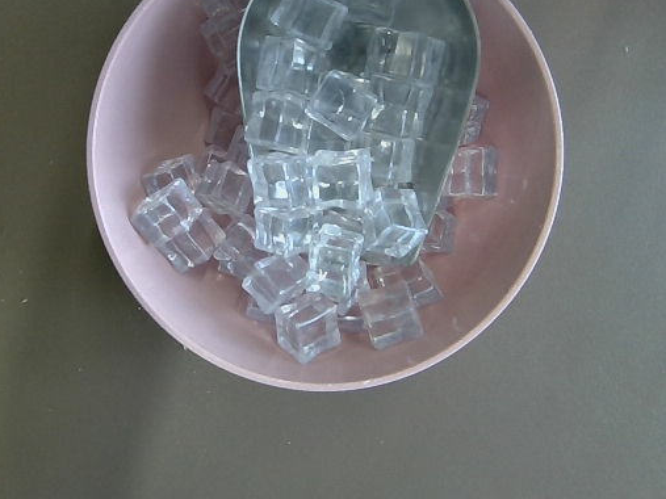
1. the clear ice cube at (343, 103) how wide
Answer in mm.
26 millimeters
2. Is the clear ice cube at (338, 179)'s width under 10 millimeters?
nope
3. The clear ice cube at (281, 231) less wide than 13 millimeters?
nope
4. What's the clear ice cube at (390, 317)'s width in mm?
24 millimeters
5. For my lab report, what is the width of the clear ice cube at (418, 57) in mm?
20 millimeters
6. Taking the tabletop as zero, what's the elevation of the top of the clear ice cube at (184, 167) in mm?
55 millimeters
